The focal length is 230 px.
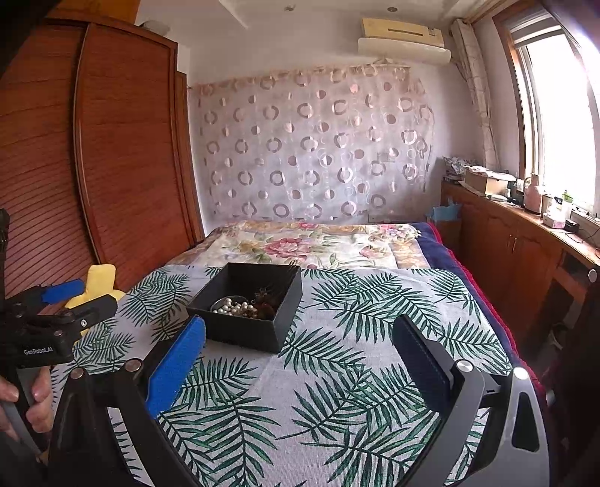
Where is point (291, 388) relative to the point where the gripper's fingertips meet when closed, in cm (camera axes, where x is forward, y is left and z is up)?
(9.0, 0.8, -11.0)

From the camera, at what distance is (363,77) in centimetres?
157.1

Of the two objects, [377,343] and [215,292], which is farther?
[215,292]

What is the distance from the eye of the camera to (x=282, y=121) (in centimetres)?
186.5

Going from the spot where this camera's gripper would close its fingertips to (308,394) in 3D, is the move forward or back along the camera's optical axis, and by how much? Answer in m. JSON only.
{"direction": "forward", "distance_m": 0.081}

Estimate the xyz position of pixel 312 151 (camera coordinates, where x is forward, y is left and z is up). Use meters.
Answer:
(1.953, -0.122, 0.915)

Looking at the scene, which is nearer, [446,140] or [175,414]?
[175,414]

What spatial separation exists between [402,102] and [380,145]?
495mm

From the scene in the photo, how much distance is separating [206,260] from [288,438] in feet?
3.397

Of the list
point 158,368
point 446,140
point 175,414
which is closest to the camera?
point 158,368

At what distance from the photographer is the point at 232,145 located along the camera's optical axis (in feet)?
6.608

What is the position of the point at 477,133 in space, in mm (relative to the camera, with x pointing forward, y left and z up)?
(1412, -1629, 1091)

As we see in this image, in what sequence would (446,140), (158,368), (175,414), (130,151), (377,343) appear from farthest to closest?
(446,140), (130,151), (377,343), (175,414), (158,368)

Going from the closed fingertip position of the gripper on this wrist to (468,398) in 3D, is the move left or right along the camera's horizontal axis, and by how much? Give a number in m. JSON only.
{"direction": "right", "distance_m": 0.050}

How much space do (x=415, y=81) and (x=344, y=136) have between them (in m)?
0.929

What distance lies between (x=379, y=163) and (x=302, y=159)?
0.708 meters

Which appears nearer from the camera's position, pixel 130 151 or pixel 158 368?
pixel 158 368

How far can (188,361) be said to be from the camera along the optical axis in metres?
0.085

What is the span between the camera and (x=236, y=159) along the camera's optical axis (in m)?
2.072

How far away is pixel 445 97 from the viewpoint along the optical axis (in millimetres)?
1480

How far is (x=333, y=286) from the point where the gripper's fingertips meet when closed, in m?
0.270

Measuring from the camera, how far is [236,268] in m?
0.373

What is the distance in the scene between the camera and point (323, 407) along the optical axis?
195 mm

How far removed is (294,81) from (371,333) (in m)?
2.187

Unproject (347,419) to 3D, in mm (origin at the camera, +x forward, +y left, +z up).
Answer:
(178, -48, -161)

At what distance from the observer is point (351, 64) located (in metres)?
1.538

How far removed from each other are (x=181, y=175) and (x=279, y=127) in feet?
3.524
